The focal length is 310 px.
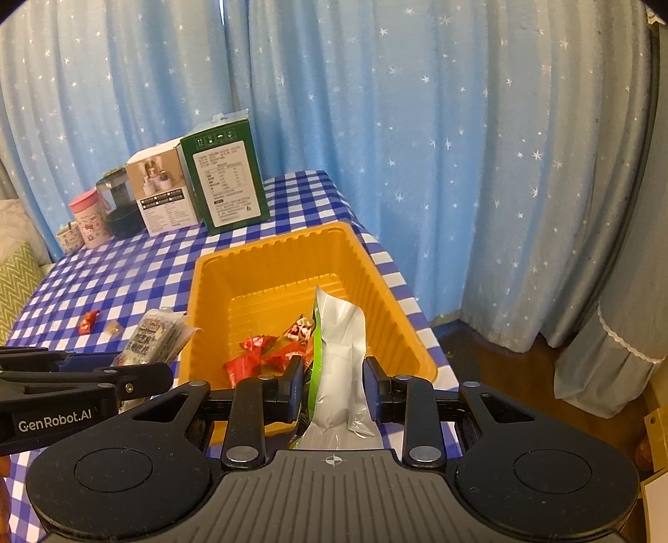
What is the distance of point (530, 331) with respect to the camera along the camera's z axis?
41.24 inches

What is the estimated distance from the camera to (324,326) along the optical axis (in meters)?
0.150

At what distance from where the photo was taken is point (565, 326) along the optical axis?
1012 mm

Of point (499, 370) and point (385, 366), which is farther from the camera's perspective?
point (499, 370)

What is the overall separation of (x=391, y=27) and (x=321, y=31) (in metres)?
0.176

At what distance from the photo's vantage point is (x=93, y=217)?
0.617m

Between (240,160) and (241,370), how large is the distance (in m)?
0.380

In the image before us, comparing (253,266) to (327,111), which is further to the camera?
(327,111)

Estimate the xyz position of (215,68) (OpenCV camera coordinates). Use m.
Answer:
(-0.296, -0.557, 0.603)

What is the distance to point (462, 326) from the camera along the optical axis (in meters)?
1.284

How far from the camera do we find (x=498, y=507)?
0.126 ft

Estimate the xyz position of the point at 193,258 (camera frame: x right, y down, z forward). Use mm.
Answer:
(-248, -54, 517)

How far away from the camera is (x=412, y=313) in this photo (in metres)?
0.368

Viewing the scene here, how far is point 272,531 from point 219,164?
56.2 centimetres

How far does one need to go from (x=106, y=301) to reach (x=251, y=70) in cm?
66.3

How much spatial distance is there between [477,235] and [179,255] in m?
0.899

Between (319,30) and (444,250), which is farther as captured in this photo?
(444,250)

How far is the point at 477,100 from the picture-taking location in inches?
26.70

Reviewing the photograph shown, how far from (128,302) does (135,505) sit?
1.699 ft

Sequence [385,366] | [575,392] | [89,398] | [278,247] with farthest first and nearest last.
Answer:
1. [575,392]
2. [278,247]
3. [385,366]
4. [89,398]

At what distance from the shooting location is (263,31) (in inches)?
22.13

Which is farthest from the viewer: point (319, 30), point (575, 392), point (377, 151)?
point (575, 392)

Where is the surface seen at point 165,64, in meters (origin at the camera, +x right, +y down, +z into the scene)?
(-0.499, -0.671, 0.651)
